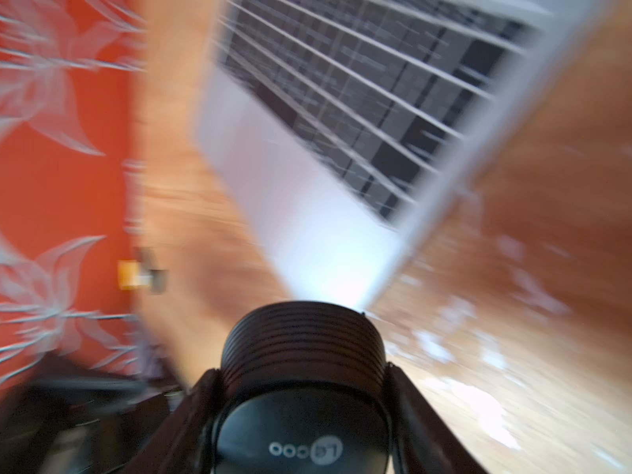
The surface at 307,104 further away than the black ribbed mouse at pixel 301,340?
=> Yes
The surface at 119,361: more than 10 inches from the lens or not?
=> Yes
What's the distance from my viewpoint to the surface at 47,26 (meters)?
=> 0.46 meters
